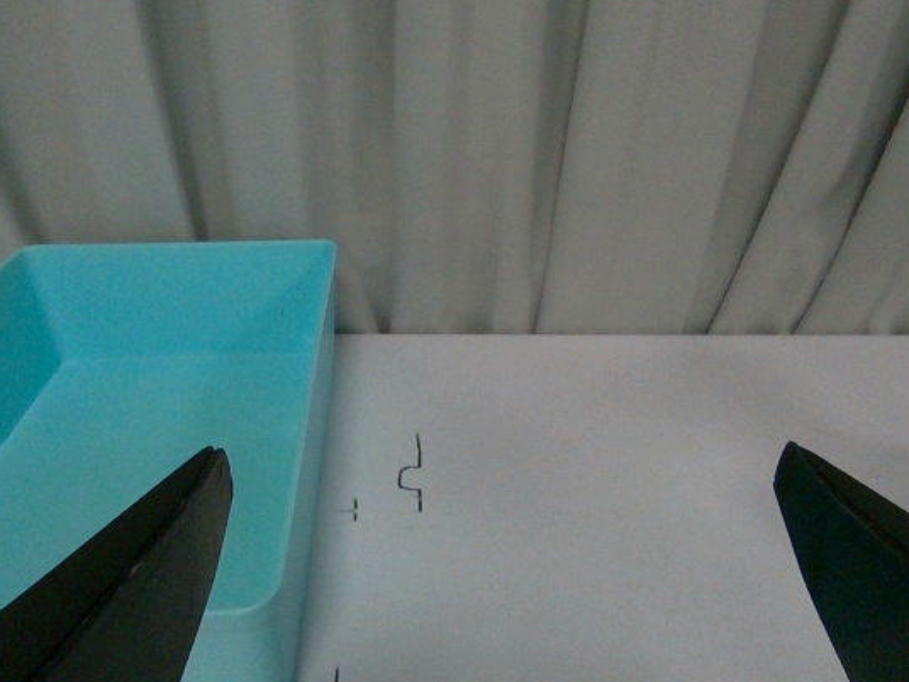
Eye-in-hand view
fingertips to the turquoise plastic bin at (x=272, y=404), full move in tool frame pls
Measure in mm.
126 to the left, then 241 down, then 321 forward
